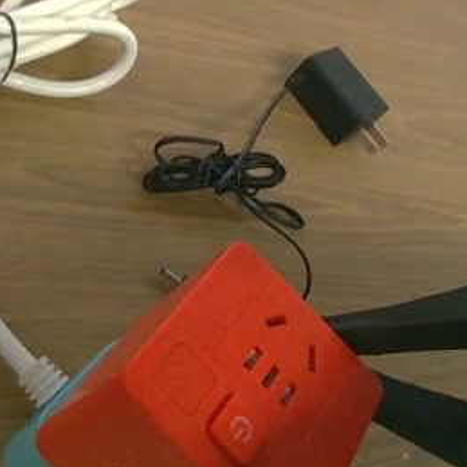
<question>hey, quick one: which side does the black plug need to scoot toward to be centred horizontally in the picture?
A. right
B. left</question>
<answer>B</answer>
<question>Do you think the black plug is narrow enough for the gripper fingers if they open to 2 centimeters?
A. Yes
B. No</question>
<answer>B</answer>
<question>Which way across the photo must the black plug be dragged so that it reaches the red cube socket? Select right or left.
A. right
B. left</question>
<answer>B</answer>
<question>Take the red cube socket as the reference point: in the frame, is the black plug up or down from it?
A. up
B. down</question>
<answer>A</answer>
<question>With the black plug as the destination, does the red cube socket travel closer to the camera or farther from the camera?
A. farther
B. closer</question>
<answer>A</answer>
